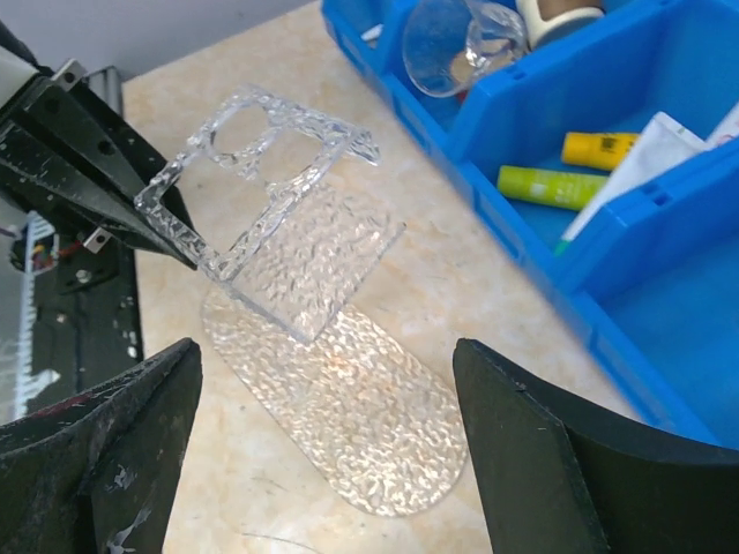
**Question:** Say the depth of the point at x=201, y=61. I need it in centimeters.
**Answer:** 70.7cm.

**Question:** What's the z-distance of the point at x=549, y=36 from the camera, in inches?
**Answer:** 18.0in.

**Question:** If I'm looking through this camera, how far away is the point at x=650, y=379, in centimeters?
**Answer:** 32.3cm.

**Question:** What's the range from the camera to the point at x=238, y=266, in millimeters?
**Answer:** 223mm.

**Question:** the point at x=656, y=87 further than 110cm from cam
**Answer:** No.

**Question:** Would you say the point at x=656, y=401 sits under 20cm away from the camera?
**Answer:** No.

